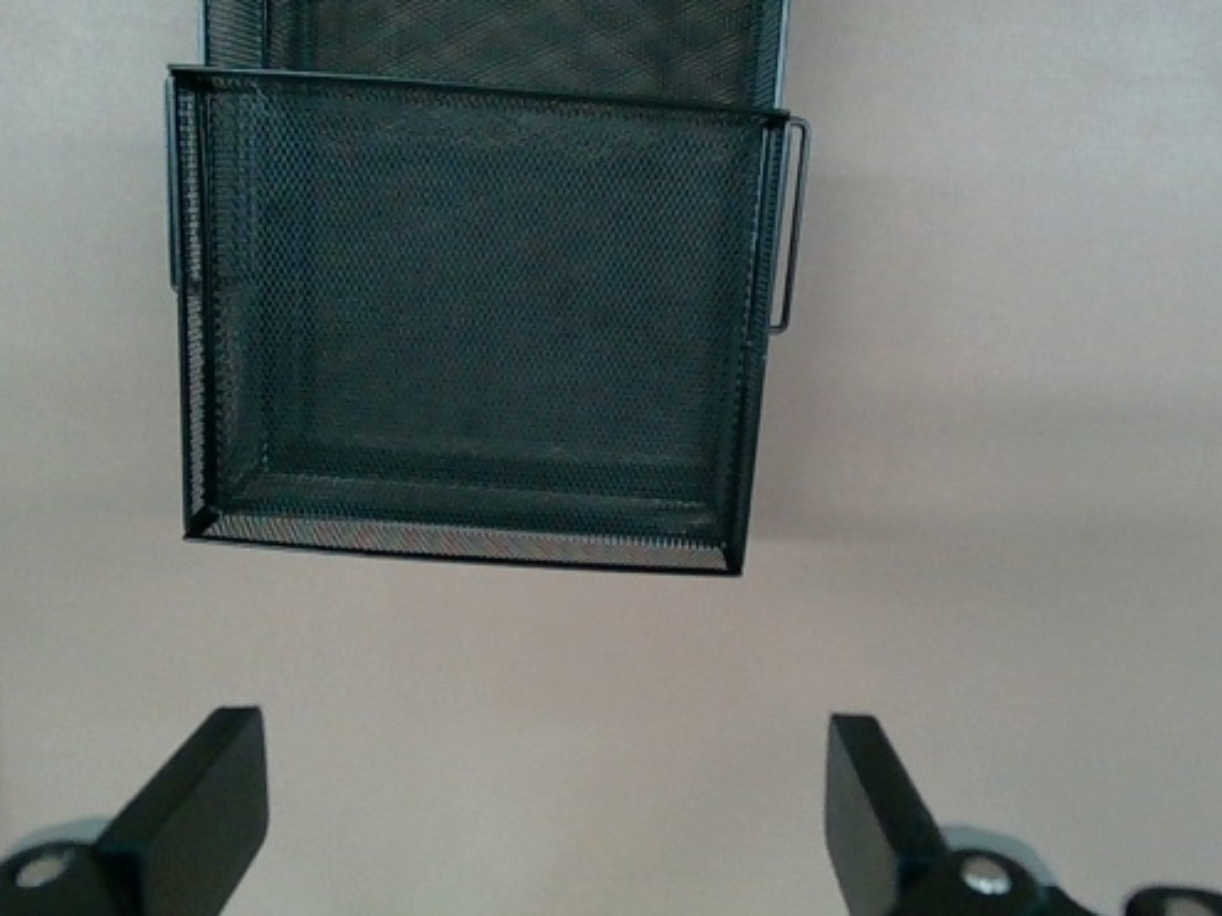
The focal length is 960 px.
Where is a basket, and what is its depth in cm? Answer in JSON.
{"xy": [482, 144], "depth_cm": 52.0}
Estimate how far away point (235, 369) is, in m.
0.45
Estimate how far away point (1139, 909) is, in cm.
9.9
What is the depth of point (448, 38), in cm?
51.0
